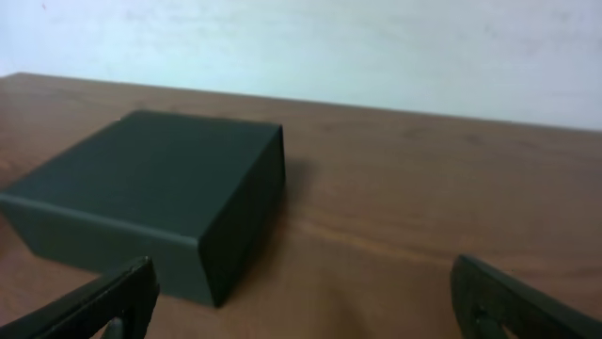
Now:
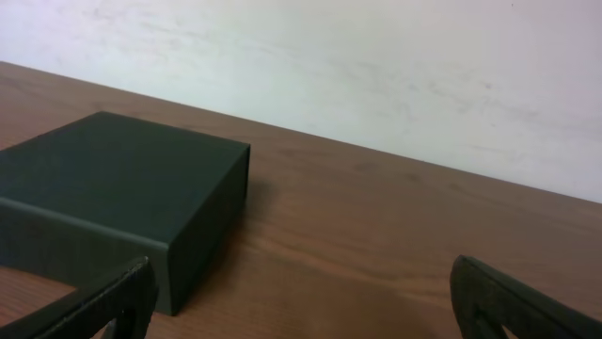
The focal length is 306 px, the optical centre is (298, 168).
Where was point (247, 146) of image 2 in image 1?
[279, 128]
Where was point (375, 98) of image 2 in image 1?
[421, 55]
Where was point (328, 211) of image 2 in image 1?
[375, 186]
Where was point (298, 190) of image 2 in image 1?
[341, 167]
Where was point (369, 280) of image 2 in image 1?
[425, 260]
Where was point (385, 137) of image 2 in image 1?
[436, 97]
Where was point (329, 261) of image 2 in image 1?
[379, 241]
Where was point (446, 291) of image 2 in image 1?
[522, 269]
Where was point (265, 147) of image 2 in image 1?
[304, 125]
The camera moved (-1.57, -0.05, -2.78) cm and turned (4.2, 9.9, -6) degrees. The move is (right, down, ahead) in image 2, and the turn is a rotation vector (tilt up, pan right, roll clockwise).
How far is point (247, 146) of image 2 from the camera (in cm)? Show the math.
In image 1: (279, 128)
Lens distortion: small
With the camera's turn undone = (279, 128) rotated by (-4.2, -9.9, 6) degrees = (228, 145)
Shift in x = 228 − 247 = -19 px
Pixels from centre = 228 − 298 = -70 px
Depth = (focal length × move right − pixels from centre × move ahead) / shift = (306 × (-1.57) − (-70) × (-2.78)) / (-19) = (-480.42 − 194.6) / (-19) = -675.02 / (-19) = 35.5 cm
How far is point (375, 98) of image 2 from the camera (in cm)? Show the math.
In image 1: (421, 55)
Lens distortion: small
With the camera's turn undone = (421, 55) rotated by (-4.2, -9.9, 6) degrees = (370, 95)
Shift in x = 370 − 375 = -5 px, too small to triangulate
Depth by eye ≈ 58.4 cm
